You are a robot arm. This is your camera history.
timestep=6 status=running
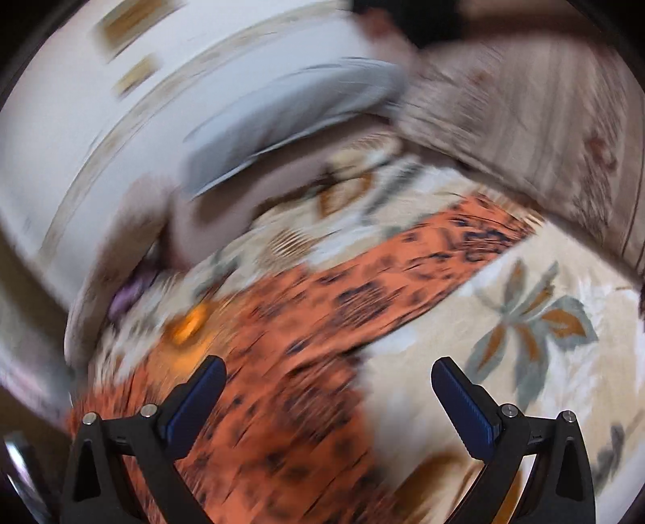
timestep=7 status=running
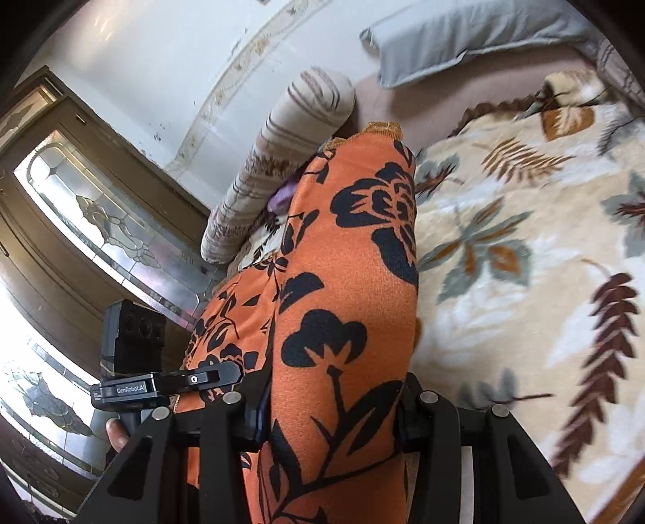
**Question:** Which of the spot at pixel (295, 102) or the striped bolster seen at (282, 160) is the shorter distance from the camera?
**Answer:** The spot at pixel (295, 102).

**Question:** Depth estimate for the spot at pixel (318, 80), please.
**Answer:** About 37.9 centimeters.

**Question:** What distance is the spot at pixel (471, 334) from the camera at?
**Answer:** About 20.3 centimeters.

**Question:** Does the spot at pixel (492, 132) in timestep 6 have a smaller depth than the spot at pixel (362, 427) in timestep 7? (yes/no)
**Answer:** No.

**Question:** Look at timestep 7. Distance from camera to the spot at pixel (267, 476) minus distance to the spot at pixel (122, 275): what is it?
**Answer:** About -74.2 centimeters.

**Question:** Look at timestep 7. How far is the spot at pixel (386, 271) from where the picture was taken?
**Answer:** About 8.7 centimeters.

